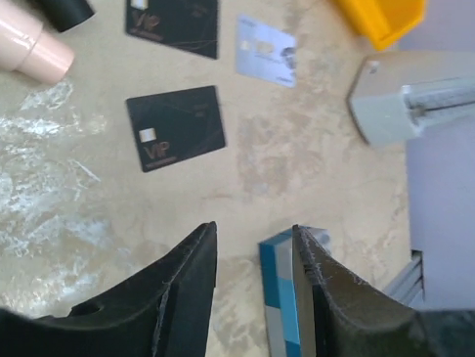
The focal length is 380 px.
Reading this photo left to right like a line of text, which comes first, the black card near (171,14) or the thin credit card near (266,49)? the black card
Which way should I push the thin credit card near (266,49) to get it closer to the black card near (171,14): right or left, from the camera's view? left
